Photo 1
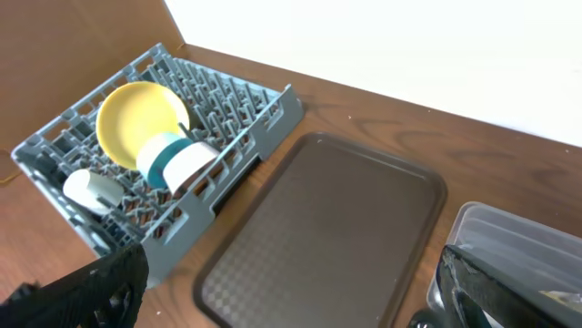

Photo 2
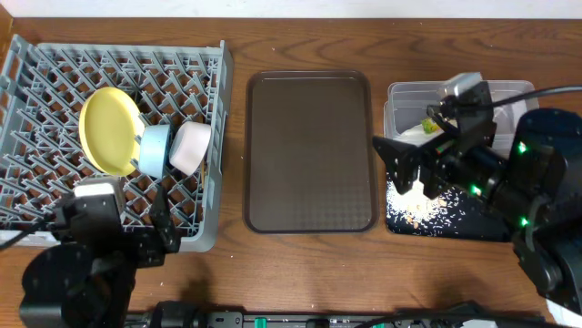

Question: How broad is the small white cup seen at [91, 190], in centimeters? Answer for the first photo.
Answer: I'd say 6.9 cm.

